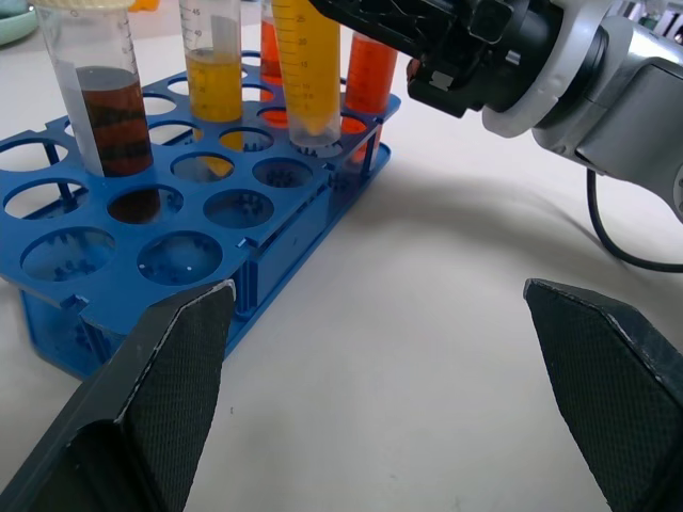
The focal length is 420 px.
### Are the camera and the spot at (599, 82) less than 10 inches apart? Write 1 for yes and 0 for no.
1

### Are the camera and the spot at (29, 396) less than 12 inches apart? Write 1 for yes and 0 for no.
1

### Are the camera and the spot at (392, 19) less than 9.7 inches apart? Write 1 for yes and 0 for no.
1

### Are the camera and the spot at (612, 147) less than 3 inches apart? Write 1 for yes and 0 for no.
0

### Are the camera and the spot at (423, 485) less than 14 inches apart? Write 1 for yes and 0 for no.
1

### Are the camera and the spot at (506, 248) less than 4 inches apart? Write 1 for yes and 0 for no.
0

